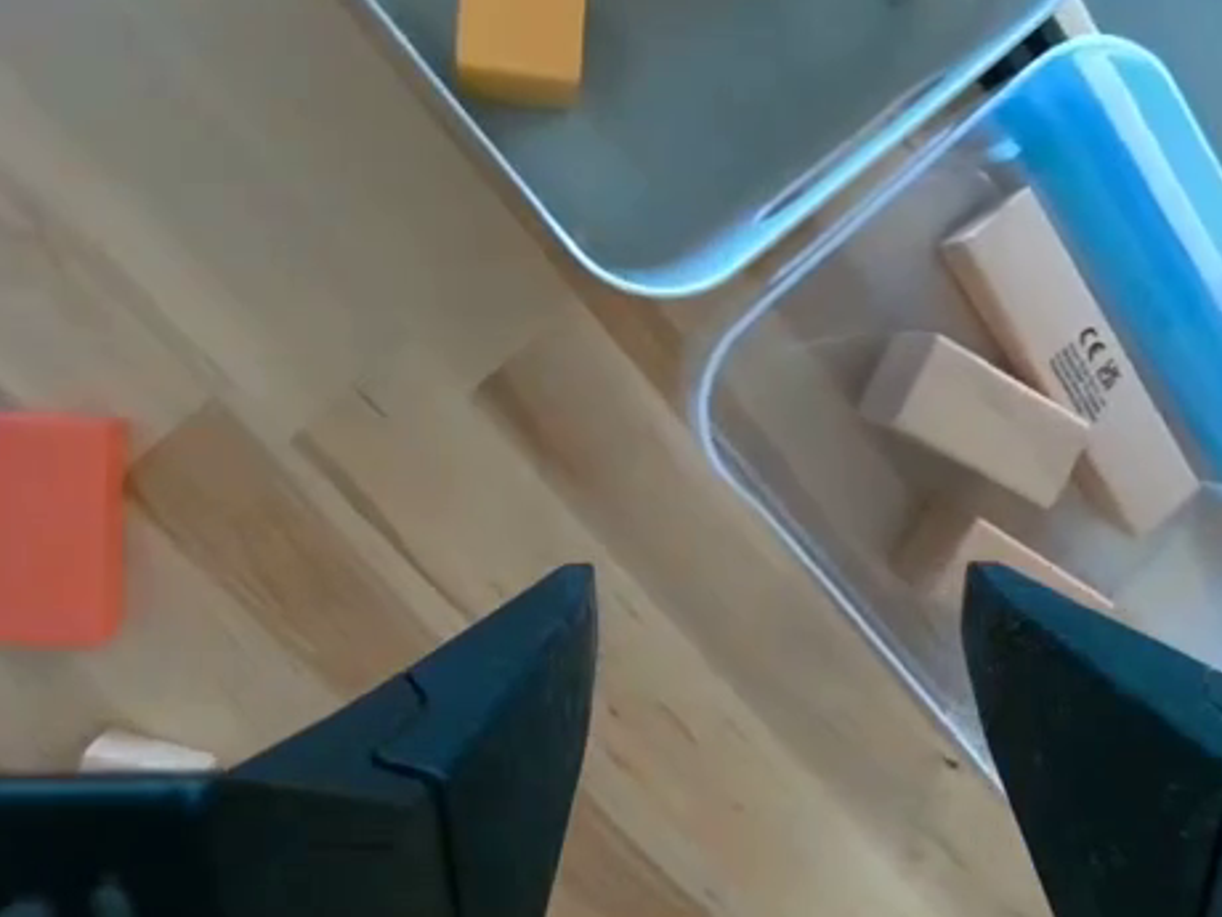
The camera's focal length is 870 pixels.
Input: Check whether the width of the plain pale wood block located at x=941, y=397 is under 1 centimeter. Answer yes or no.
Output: no
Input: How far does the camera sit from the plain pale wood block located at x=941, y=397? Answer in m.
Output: 0.250 meters
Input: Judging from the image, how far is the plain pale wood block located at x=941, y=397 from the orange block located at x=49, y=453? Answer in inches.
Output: 9.5 inches
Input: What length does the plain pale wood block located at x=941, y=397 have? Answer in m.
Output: 0.066 meters
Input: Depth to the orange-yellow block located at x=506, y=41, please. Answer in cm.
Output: 21.1 centimeters
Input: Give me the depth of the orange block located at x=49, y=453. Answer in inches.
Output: 8.7 inches
